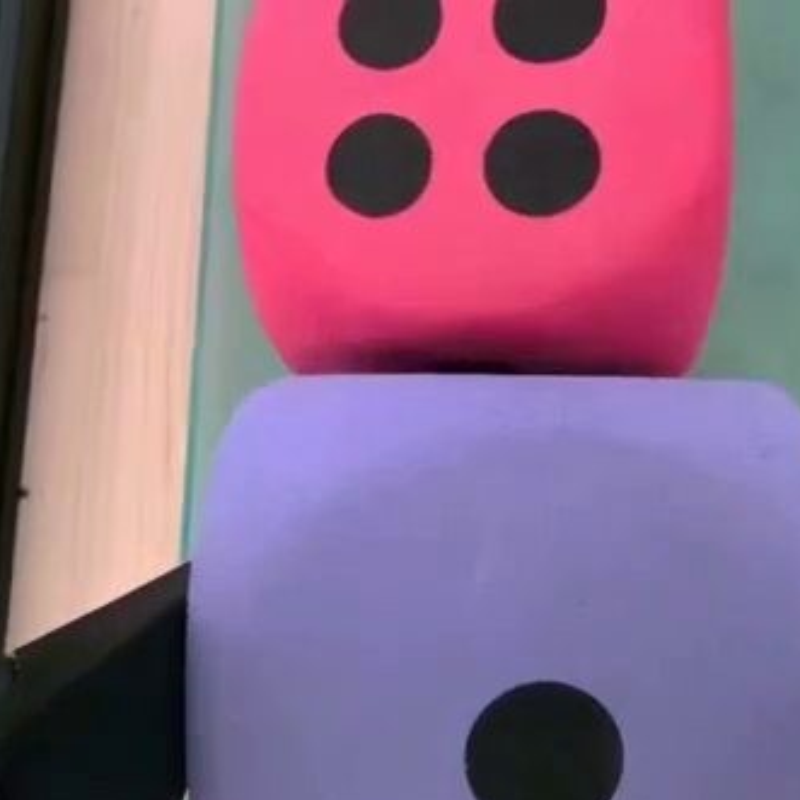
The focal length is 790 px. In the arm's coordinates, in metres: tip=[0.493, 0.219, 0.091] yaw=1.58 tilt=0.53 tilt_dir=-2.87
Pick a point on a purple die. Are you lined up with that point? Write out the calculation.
Purple die: pixel (532, 634)
Going straight down, the gripper lands at: (516, 580)
Offset right in the image ~ 0.004 m
Offset up in the image ~ -0.005 m
Image right, in the arm's axes = (cos(yaw), sin(yaw)) = (cos(1.58), sin(1.58)) = (-0.009, 1.000)
Image up, in the arm's axes = (-sin(yaw), cos(yaw)) = (-1.000, -0.009)
Move = offset right * image right + offset up * image up = 0.004 * (-0.009, 1.000) + (-0.005) * (-1.000, -0.009) = (0.005, 0.004) m
Target = tip + move = (0.493, 0.219) + (0.005, 0.004) = (0.498, 0.223) m
Length of the move = sqrt(0.005**2 + 0.004**2) = 0.006 m
Lined up (within 0.02 m)? 0.006 < 0.02, so yes
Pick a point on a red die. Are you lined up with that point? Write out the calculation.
Red die: pixel (484, 180)
Going straight down, the gripper lands at: (516, 580)
Offset right in the image ~ -0.003 m
Offset up in the image ~ 0.054 m
Image right, in the arm's axes = (cos(yaw), sin(yaw)) = (cos(1.58), sin(1.58)) = (-0.009, 1.000)
Image up, in the arm's axes = (-sin(yaw), cos(yaw)) = (-1.000, -0.009)
Move = offset right * image right + offset up * image up = -0.003 * (-0.009, 1.000) + 0.054 * (-1.000, -0.009) = (-0.054, -0.003) m
Target = tip + move = (0.493, 0.219) + (-0.054, -0.003) = (0.439, 0.216) m
Length of the move = sqrt((-0.054)**2 + (-0.003)**2) = 0.054 m
Lined up (within 0.02 m)? 0.054 >= 0.02, so no
